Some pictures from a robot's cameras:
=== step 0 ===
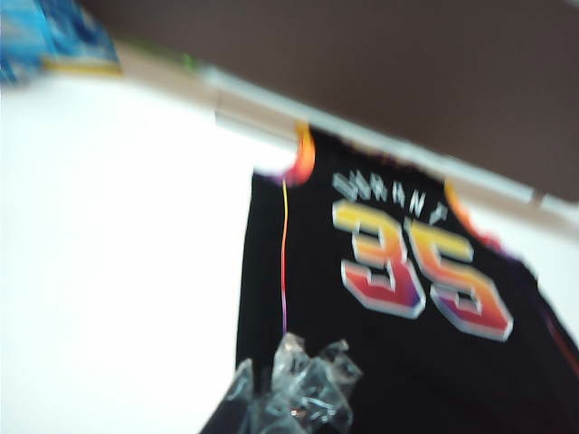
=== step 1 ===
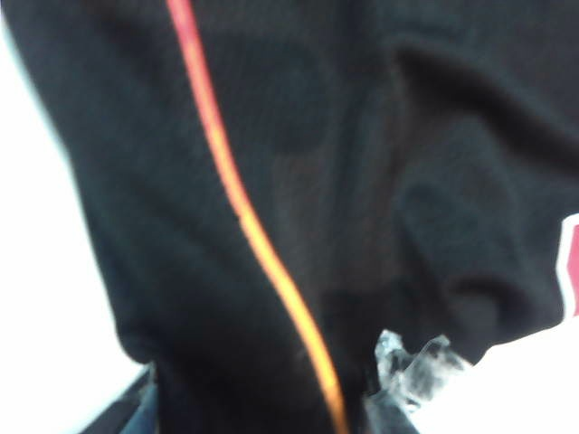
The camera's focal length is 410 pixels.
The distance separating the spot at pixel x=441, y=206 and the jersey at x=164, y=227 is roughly 77 mm.
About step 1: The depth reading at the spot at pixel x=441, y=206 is 120 mm.
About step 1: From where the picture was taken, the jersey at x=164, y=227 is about 100 mm away.
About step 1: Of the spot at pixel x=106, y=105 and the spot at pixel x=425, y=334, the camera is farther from the spot at pixel x=425, y=334.
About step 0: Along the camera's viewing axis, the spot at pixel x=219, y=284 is 359 mm out.
